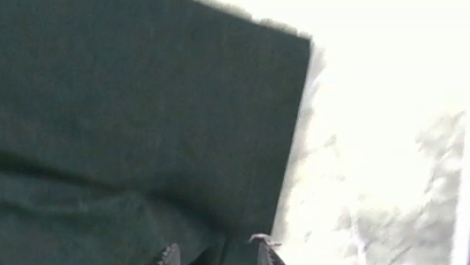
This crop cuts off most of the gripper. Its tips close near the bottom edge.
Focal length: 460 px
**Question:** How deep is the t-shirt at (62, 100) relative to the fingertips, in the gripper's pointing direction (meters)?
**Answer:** 0.08 m

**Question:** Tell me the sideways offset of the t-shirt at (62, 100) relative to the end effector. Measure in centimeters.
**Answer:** 7 cm left

